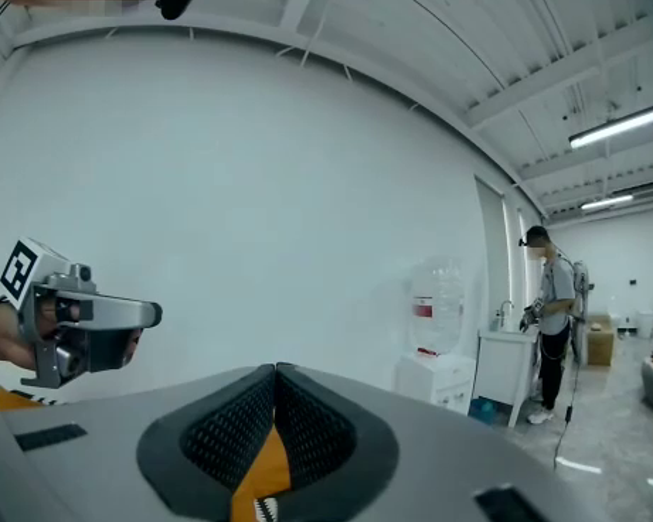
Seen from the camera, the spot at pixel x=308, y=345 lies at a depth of 38.8 inches.
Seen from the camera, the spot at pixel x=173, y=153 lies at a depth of 28.9 inches.
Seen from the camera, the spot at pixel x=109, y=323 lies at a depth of 5.3 inches.
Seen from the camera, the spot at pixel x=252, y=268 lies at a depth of 34.9 inches.
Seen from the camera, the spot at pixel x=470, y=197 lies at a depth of 80.1 inches.
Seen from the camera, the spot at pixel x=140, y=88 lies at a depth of 25.1 inches.
